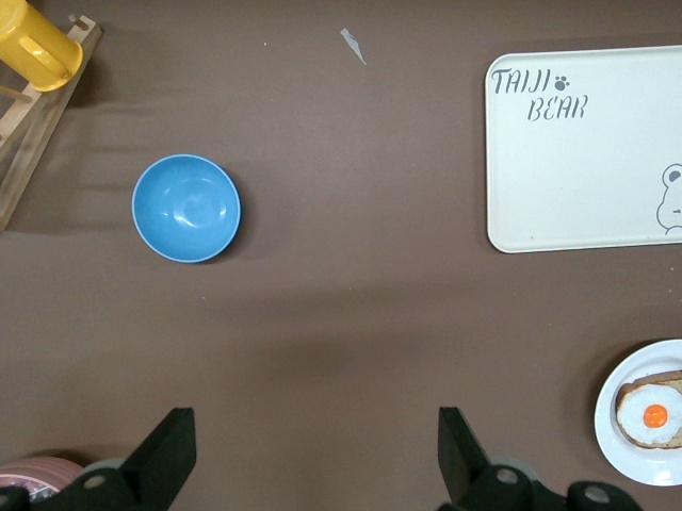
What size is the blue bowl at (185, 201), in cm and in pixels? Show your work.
Actual size ≈ 13.6 cm
Opposite edges: (186, 154), (186, 262)
Apparent size = 262 - 154 = 108 px
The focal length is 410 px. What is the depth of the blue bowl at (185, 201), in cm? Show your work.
Depth = focal length · actual size / apparent size = 410 · 13.6 / 108 = 51.6 cm
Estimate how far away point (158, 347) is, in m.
0.585
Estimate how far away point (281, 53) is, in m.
0.539
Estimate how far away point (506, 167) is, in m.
0.564
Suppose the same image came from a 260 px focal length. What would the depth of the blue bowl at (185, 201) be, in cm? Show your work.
Depth = focal length · actual size / apparent size = 260 · 13.6 / 108 = 32.7 cm
